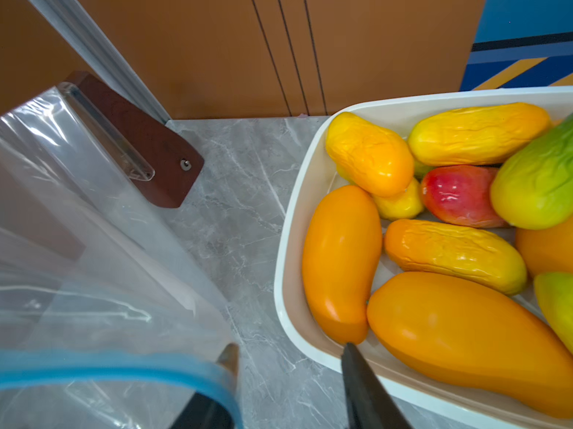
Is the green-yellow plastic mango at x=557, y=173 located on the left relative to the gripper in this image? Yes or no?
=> No.
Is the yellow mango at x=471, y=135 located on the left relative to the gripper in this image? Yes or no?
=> No.
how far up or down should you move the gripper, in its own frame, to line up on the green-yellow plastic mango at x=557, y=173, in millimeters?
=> 33 mm up.
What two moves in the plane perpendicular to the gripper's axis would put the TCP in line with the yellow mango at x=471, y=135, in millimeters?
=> 163 mm right, then 48 mm up.
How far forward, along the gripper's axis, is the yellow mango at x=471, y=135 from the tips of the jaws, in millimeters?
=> 171 mm.
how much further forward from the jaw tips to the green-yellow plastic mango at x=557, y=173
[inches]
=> Roughly 4.4 in.
